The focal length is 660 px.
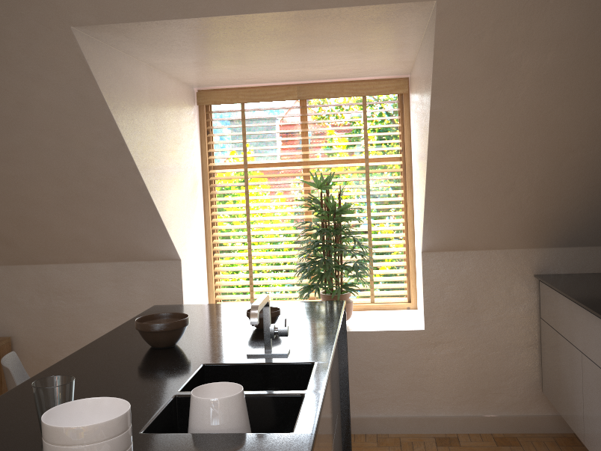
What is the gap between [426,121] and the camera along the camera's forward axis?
3.17 m

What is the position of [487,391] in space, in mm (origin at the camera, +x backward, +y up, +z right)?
(-3917, -975, 1101)

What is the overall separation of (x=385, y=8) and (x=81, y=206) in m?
2.02

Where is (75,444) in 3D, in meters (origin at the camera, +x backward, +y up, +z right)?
(-1.33, -0.44, -0.45)

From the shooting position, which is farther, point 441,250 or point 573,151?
point 441,250

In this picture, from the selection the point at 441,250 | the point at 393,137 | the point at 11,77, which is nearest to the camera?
the point at 11,77

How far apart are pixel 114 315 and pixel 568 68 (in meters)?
2.93

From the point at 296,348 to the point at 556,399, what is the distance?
1.82m

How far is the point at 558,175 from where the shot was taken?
3.29m

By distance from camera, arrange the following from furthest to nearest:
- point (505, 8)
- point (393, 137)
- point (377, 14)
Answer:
1. point (393, 137)
2. point (377, 14)
3. point (505, 8)

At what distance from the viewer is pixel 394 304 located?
4.55 metres

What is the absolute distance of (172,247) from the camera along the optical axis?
395cm

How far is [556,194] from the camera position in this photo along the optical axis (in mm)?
3419

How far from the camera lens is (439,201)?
350cm

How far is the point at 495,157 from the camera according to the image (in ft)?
10.5

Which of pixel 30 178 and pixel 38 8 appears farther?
pixel 30 178

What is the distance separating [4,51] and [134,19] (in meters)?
0.61

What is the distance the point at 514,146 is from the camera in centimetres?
313

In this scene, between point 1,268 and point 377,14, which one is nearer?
point 377,14

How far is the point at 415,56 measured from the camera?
366 cm

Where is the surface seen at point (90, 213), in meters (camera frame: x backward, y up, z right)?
(-3.70, 0.07, -1.17)

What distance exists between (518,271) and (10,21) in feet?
9.58

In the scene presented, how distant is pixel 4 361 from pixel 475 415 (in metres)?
2.60
